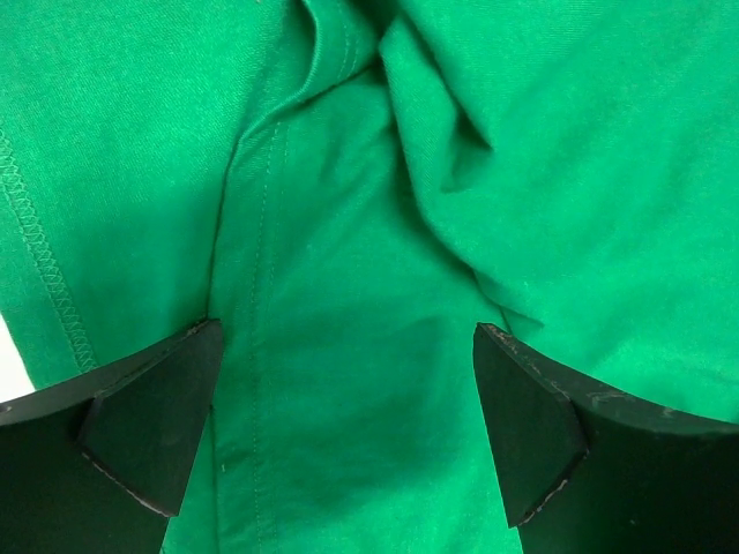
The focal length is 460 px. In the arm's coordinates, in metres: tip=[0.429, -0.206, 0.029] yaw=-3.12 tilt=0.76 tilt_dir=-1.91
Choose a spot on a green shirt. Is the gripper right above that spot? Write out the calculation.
Green shirt: at (336, 382)
Where the gripper would land: (339, 327)
Gap right in the picture: about 0.000 m
Gap up in the picture: about -0.022 m
Picture right, in the arm's axes = (cos(yaw), sin(yaw)) = (cos(-3.12), sin(-3.12)) = (-1.000, -0.022)
Picture up, in the arm's axes = (-sin(yaw), cos(yaw)) = (0.022, -1.000)
Move = gap right * picture right + gap up * picture up = 0.000 * (-1.000, -0.022) + (-0.022) * (0.022, -1.000) = (0.000, 0.022) m
New position = tip + move = (0.429, -0.206) + (0.000, 0.022) = (0.429, -0.184) m
Length of the move = sqrt(0.000^2 + 0.022^2) = 0.022 m
Lined up (within 0.02 m)? 0.022 >= 0.02, so no
